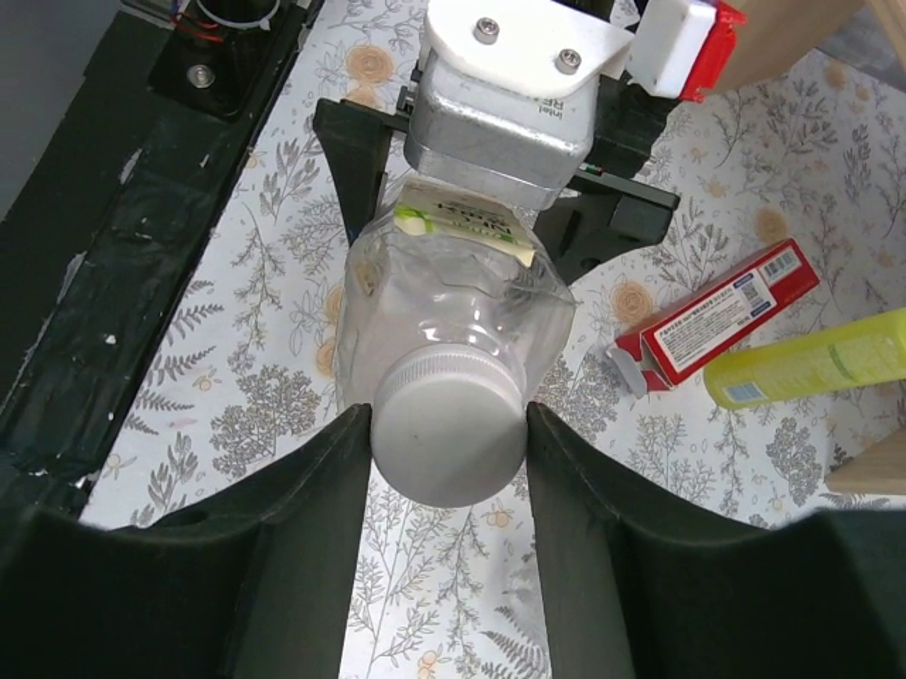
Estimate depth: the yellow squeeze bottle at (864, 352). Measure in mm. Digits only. 342
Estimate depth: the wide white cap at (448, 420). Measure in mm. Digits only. 135
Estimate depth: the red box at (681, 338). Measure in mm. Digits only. 436
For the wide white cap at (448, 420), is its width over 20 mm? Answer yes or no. yes
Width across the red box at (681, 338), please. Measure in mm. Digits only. 51
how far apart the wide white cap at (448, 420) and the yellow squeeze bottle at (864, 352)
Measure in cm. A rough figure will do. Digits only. 33
